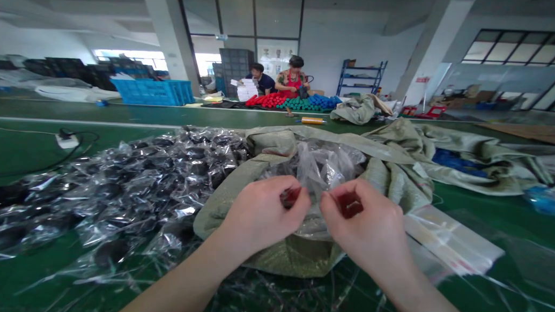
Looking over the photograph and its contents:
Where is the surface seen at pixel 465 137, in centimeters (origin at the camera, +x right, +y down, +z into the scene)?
(86.5, -11.0, 69.2)

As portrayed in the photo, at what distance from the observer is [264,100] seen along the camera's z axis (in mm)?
1835

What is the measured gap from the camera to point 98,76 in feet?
18.024

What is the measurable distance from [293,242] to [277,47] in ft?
16.323

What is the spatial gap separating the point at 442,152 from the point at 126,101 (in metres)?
2.543

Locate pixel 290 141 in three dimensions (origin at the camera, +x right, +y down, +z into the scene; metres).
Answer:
(0.039, -0.056, 0.482)

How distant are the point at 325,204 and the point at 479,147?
1.012 m

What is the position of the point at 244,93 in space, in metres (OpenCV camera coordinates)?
(-0.412, -1.053, 2.066)

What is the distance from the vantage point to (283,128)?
567mm

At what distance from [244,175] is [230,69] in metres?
7.445

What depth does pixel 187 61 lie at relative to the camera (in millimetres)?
4010

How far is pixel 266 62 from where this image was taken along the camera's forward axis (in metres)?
3.981

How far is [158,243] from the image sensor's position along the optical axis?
39.4cm

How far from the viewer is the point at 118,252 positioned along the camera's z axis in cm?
36.4

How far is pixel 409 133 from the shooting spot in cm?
70.1

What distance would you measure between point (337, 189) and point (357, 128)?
126.7 cm

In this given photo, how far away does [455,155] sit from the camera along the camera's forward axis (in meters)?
0.737

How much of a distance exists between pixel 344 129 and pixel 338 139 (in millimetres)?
809

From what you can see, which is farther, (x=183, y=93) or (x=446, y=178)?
(x=183, y=93)
